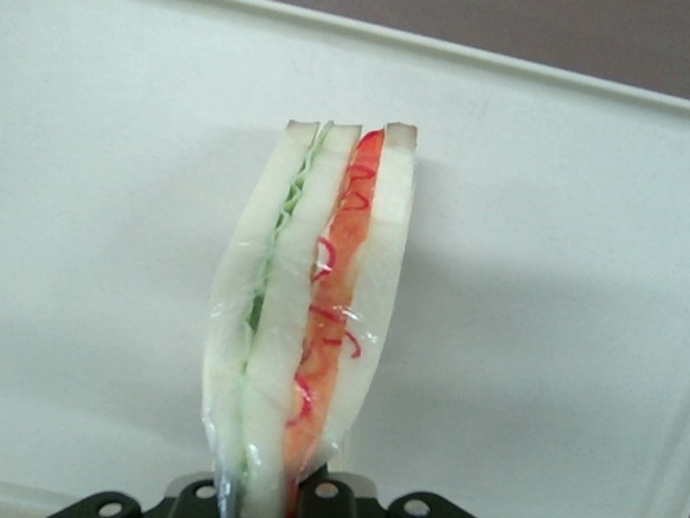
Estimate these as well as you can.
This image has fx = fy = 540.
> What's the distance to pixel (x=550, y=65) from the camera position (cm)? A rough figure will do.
Estimated at 23 cm.
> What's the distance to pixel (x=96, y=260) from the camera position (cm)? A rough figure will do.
Estimated at 24 cm.
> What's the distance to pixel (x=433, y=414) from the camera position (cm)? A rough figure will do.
Estimated at 26 cm.
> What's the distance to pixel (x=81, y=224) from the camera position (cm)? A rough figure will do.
Estimated at 24 cm.
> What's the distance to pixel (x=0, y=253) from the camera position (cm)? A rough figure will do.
Estimated at 24 cm.
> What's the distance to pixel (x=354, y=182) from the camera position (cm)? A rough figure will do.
Estimated at 15 cm.
